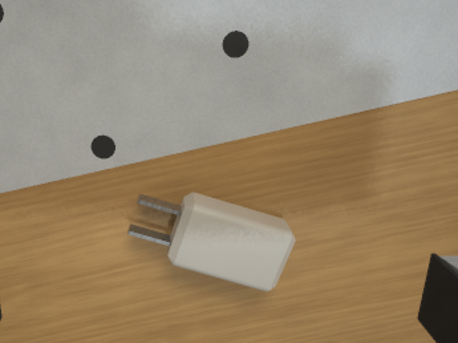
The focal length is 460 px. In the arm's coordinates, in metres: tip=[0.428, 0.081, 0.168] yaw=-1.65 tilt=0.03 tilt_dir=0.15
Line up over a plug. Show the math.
Plug: pixel (222, 239)
Going straight down, the gripper lands at: (194, 184)
Offset right in the picture ≈ 0.010 m
Offset up in the picture ≈ -0.015 m
Picture right, in the arm's axes = (cos(yaw), sin(yaw)) = (cos(-1.65), sin(-1.65)) = (-0.079, -0.997)
Picture up, in the arm's axes = (-sin(yaw), cos(yaw)) = (0.997, -0.079)
Move = offset right × picture right + offset up × picture up = 0.010 × (-0.079, -0.997) + (-0.015) × (0.997, -0.079) = (-0.016, -0.009) m
Goal = tip + move = (0.428, 0.081) + (-0.016, -0.009) = (0.412, 0.072) m
Length of the move = √((-0.016)² + (-0.009)²) = 0.018 m
Lined up before moving (within 0.02 m)? 0.018 < 0.02, so yes
